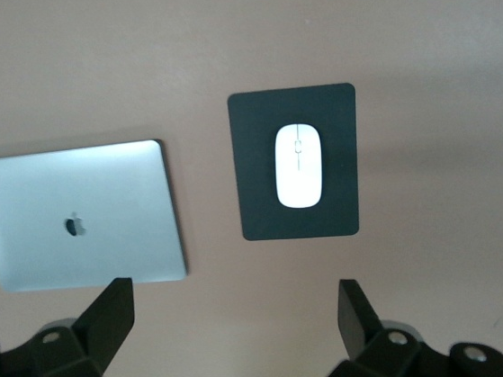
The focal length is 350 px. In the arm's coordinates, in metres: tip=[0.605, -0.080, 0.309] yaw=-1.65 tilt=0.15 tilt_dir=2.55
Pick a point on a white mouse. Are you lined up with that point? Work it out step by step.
White mouse: pixel (297, 143)
Spot straight below the gripper: (266, 160)
Error right in the image: about 0.040 m
Error up in the image: about 0.027 m
Image right, in the arm's axes = (cos(yaw), sin(yaw)) = (cos(-1.65), sin(-1.65)) = (-0.079, -0.997)
Image up, in the arm's axes = (-sin(yaw), cos(yaw)) = (0.997, -0.079)
Move = error right * image right + error up * image up = 0.040 * (-0.079, -0.997) + 0.027 * (0.997, -0.079) = (0.024, -0.042) m
Goal = tip + move = (0.605, -0.080) + (0.024, -0.042) = (0.629, -0.122) m
Distance to move = sqrt(0.024^2 + (-0.042)^2) = 0.048 m
Lined up (within 0.02 m)? 0.048 >= 0.02, so no
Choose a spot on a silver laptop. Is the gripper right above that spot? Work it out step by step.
Silver laptop: pixel (76, 217)
Spot straight below the gripper: (266, 160)
Error right in the image: about -0.279 m
Error up in the image: about -0.080 m
Image right, in the arm's axes = (cos(yaw), sin(yaw)) = (cos(-1.65), sin(-1.65)) = (-0.079, -0.997)
Image up, in the arm's axes = (-sin(yaw), cos(yaw)) = (0.997, -0.079)
Move = error right * image right + error up * image up = -0.279 * (-0.079, -0.997) + (-0.080) * (0.997, -0.079) = (-0.058, 0.284) m
Goal = tip + move = (0.605, -0.080) + (-0.058, 0.284) = (0.547, 0.204) m
Distance to move = sqrt((-0.058)^2 + 0.284^2) = 0.290 m
Lined up (within 0.02 m)? 0.290 >= 0.02, so no
